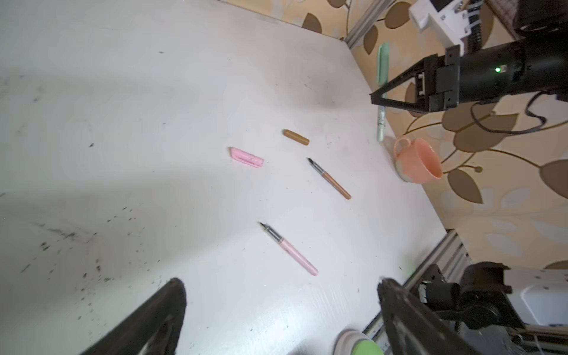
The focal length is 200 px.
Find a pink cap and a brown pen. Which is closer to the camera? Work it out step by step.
Pink cap: at (239, 156), depth ≈ 32.8 cm
Brown pen: at (320, 170), depth ≈ 41.1 cm
Depths: 32.8 < 41.1
Closer to the camera: pink cap
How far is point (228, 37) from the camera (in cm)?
43.4
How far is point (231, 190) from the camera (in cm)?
30.6
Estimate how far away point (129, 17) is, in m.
0.331
